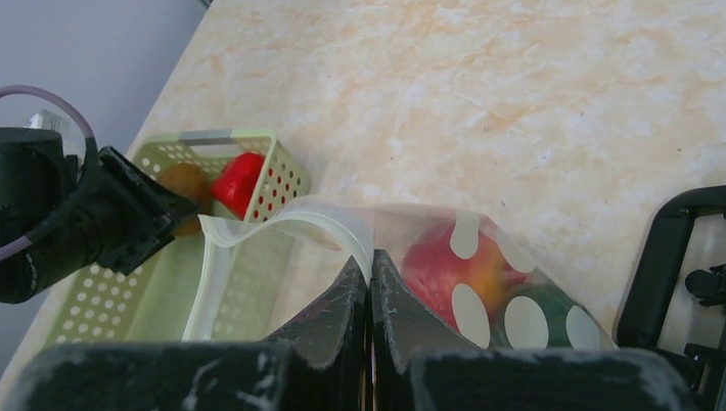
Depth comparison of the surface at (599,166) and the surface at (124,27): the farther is the surface at (124,27).
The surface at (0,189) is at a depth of 295 mm.
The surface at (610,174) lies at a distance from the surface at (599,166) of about 12 mm.
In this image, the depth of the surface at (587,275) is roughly 335 mm.
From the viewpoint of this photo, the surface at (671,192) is 332 mm away.
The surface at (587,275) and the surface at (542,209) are 67 mm apart.
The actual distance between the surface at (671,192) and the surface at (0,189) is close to 479 mm.
